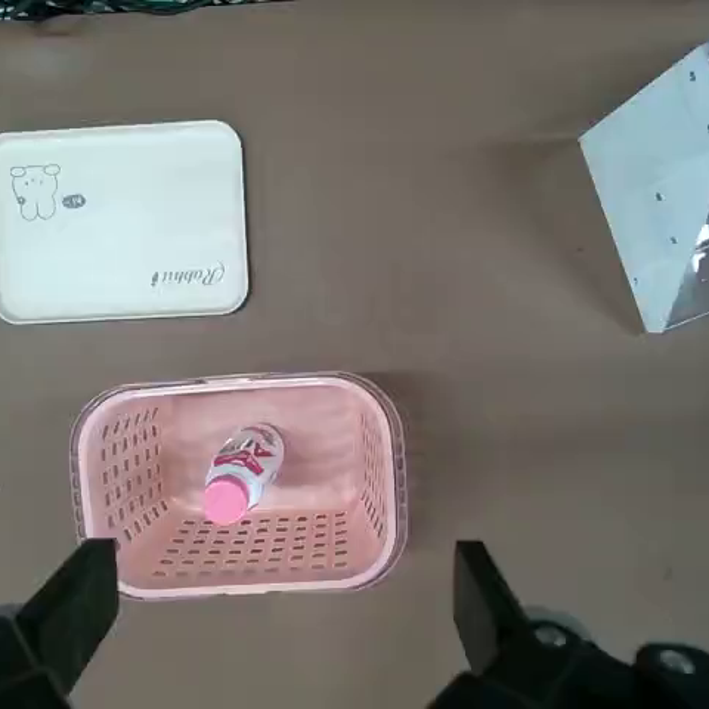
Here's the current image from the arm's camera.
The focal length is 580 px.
Where does the cap @ (226, 495) sit laterally compared with the fingertips in mm? Return JSON. Positive means right.
=> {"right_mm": -75}
How big is the gap between the gripper tips and the small bottle @ (247, 464) in mm? Return JSON.
=> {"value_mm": 370}
How far is the cap @ (226, 495) beyond where the jaws currently end, along the gripper axis in mm? Return JSON.
=> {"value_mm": 310}
